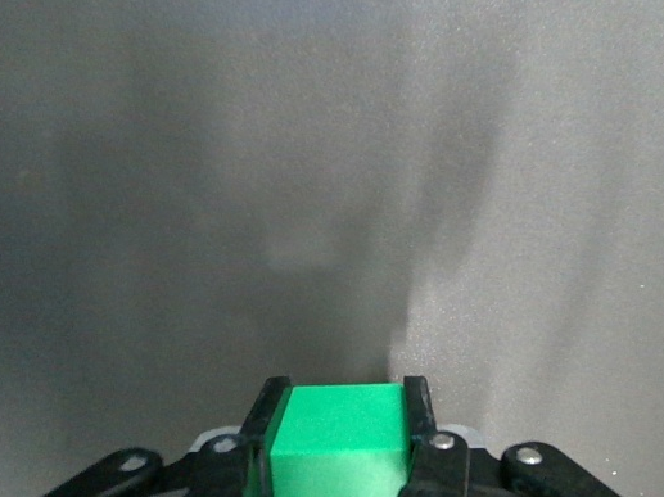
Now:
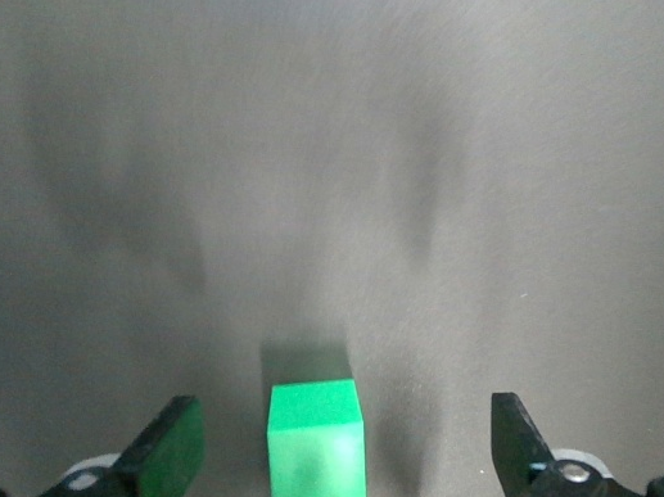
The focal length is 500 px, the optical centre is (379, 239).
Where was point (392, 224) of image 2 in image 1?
[499, 185]
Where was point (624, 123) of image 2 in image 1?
out of view
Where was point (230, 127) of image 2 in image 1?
[319, 48]
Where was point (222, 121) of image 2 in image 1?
[310, 39]
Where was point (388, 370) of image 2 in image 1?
[471, 357]
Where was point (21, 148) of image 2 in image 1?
[67, 53]
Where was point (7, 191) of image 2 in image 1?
[48, 105]
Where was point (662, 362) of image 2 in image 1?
out of view
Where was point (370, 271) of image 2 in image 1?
[466, 240]
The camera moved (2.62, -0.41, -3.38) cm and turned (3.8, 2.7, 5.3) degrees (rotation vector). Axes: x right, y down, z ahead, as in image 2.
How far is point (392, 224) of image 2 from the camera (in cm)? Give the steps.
In image 1: (499, 185)
Lens distortion: small
With the camera's turn undone = (499, 185) rotated by (-3.8, -2.7, -5.3) degrees = (470, 209)
Shift in x = 470 - 392 = 78 px
Pixels from centre = 470 - 379 = 91 px
Depth = (focal length · move right - pixels from centre · move ahead) / shift = (500 · 2.62 - 91 · (-3.38)) / 78 = (1310 - (-307.58)) / 78 = 1617.58 / 78 = 20.7 cm
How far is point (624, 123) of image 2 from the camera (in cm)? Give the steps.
In image 1: out of view, so can't triangulate
Depth by eye ≈ 20.8 cm
